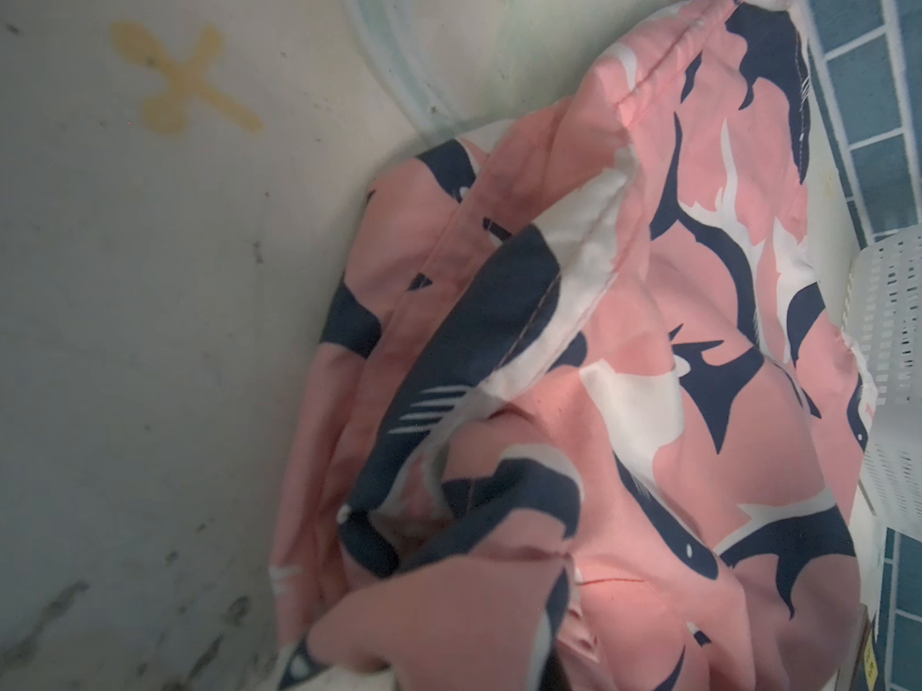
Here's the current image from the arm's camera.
Need the vertical delta between the gripper's pointing axis and the fabric at pixel (617, 378) in gripper coordinates. 0.034 meters up.
Would a 0.01 meters advance of the TCP along its approach vector fall short of the fabric at pixel (617, 378)? Yep.
Where does the fabric at pixel (617, 378) sit, left or right, with respect to the gripper? Right.
